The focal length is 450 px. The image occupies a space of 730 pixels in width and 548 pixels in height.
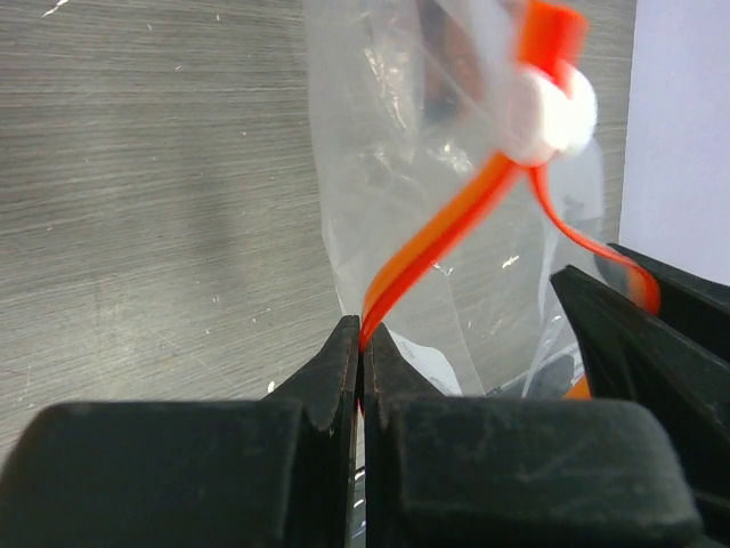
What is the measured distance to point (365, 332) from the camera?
12.7 centimetres

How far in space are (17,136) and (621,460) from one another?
292 millimetres

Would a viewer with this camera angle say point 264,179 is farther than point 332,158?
No

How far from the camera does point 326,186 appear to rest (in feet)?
1.136

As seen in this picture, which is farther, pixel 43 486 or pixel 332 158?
pixel 332 158

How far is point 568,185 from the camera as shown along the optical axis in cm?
56.5

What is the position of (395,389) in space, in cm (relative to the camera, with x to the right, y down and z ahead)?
(0.6, 2.2, 8.6)

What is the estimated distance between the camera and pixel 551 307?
589 mm

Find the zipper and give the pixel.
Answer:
(439, 239)

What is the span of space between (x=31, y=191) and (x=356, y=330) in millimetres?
214

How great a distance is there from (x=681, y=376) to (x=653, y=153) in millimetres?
660

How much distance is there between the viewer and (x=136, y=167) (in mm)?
264

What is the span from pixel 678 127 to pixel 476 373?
476 mm

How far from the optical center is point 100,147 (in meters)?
0.251

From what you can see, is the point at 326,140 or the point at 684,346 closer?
the point at 684,346

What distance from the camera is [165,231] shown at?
0.919 ft

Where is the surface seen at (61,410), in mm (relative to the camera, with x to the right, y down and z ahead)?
(-24, 10, 34)

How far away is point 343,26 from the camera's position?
0.332 m
